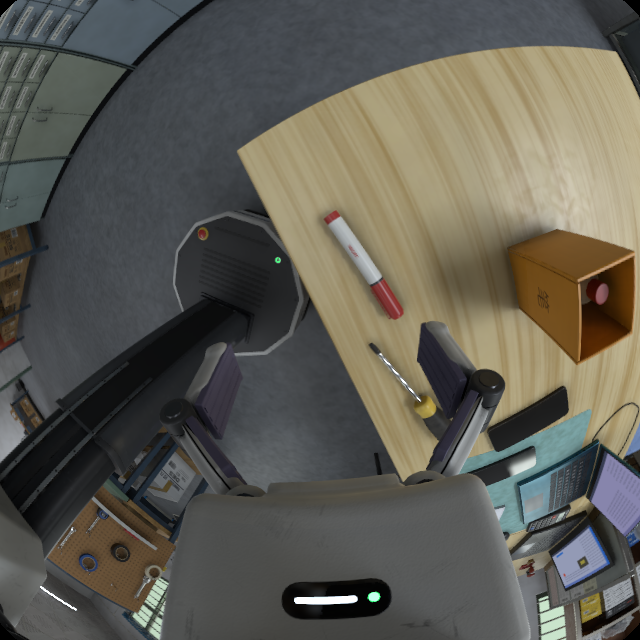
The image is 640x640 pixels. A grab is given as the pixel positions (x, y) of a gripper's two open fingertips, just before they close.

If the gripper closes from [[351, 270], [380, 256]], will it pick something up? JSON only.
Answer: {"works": true}

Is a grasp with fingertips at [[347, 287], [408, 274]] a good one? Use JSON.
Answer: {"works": true}

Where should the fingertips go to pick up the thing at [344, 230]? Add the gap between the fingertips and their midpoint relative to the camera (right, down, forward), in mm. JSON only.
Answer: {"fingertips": [[352, 273], [381, 255]], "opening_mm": 38, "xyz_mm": [51, -60, 282]}

